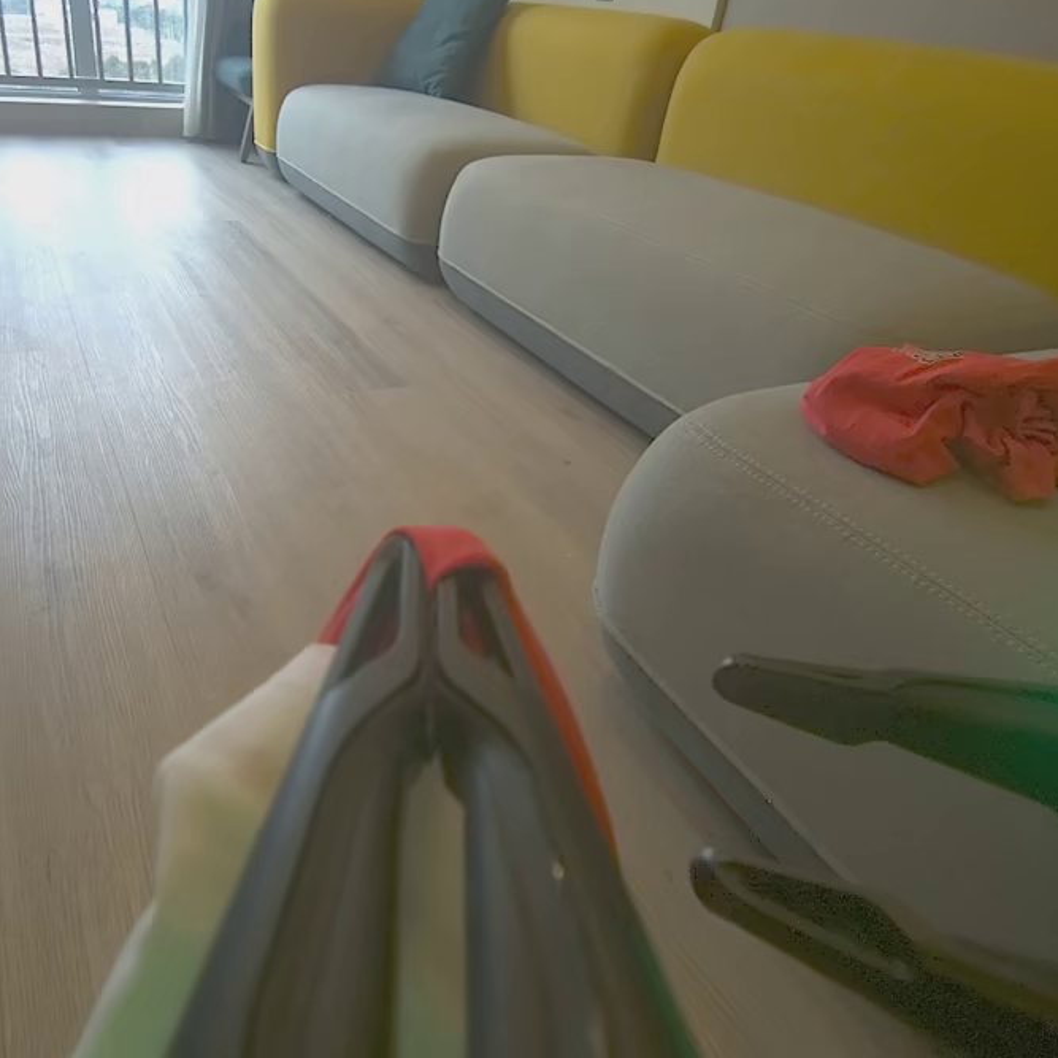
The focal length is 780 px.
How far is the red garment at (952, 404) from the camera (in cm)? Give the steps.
Real size: about 8.6 cm
Edge pixels: (949, 473), (955, 353)
Size in the image = sqrt((955 - 949)^2 + (473 - 353)^2) = 120 px
Depth = focal length * real size / size in the image = 780 * 8.6 / 120 = 55.9 cm
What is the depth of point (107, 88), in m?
3.40
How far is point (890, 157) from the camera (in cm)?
142.2
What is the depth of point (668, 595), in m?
0.67
